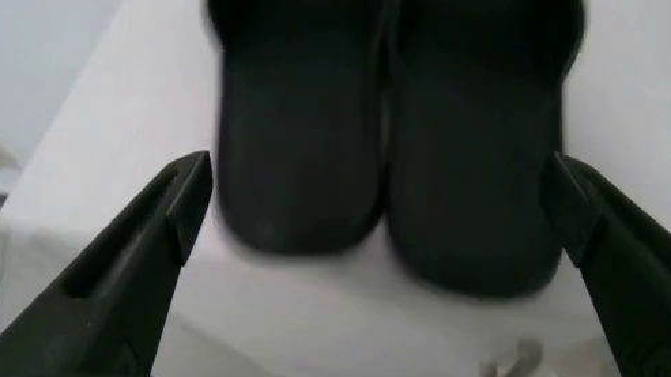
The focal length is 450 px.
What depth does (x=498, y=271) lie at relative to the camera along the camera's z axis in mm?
195

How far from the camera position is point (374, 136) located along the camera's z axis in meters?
0.227

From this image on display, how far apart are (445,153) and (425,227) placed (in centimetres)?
4.1

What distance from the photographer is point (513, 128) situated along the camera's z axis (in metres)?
0.223

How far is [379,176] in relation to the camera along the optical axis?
222 mm

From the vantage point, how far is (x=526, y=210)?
20.6 cm

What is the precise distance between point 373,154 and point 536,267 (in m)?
0.092

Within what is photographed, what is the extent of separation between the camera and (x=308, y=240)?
0.208 m

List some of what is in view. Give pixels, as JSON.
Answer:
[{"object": "black slippers", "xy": [384, 106]}]

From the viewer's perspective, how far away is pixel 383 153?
229mm

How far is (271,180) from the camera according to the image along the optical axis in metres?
0.221

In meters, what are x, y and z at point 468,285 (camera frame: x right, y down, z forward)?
(0.058, 0.042, 0.194)

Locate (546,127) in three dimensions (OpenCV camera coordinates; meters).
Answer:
(0.107, -0.031, 0.222)
